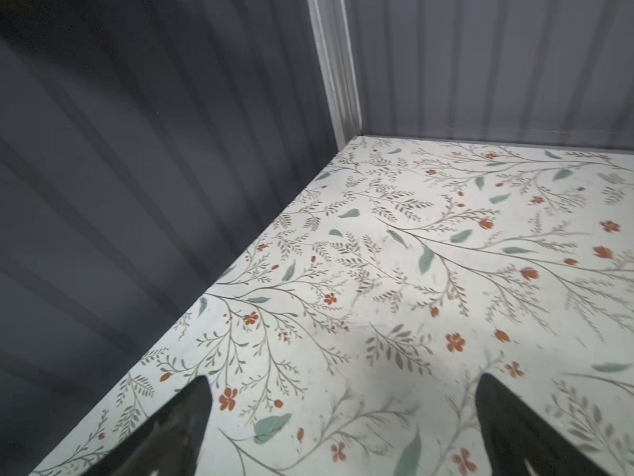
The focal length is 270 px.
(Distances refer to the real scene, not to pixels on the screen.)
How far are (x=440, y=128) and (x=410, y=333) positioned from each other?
0.397 meters

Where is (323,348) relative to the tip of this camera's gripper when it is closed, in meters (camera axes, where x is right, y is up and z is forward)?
(-0.001, -0.047, 0.161)

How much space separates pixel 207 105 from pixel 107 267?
20.8 cm

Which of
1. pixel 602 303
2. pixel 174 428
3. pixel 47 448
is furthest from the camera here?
pixel 47 448

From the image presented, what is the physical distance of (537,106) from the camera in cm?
37.6

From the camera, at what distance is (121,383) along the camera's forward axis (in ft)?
0.962

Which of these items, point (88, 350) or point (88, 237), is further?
point (88, 350)

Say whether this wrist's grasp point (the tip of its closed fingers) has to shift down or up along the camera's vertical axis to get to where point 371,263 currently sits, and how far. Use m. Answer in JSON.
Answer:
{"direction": "up", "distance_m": 0.023}

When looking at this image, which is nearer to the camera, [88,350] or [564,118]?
[88,350]

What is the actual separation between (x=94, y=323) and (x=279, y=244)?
0.213 meters

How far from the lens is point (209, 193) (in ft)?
1.251

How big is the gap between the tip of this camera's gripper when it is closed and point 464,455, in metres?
0.150

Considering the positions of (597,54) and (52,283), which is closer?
(52,283)

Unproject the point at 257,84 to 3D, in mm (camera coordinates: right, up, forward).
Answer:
(-84, 209, 399)

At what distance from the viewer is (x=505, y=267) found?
25.4 centimetres

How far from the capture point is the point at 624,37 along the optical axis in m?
0.286

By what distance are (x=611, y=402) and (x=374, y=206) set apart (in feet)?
0.937

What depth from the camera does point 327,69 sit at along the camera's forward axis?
504 mm

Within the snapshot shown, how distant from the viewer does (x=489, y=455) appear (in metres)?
0.080

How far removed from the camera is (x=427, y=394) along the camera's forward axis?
20.3cm

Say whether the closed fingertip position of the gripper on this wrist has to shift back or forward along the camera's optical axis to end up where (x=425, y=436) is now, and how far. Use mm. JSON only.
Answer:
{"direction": "forward", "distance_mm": 92}

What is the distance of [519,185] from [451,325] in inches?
8.69

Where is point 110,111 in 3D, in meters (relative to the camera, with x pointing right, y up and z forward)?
(-0.198, 0.115, 0.280)

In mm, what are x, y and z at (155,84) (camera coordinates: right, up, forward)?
(-170, 153, 303)

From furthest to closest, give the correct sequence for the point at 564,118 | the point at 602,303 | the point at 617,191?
1. the point at 564,118
2. the point at 617,191
3. the point at 602,303

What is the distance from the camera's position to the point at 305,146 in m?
0.511

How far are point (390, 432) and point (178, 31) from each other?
1.368 feet
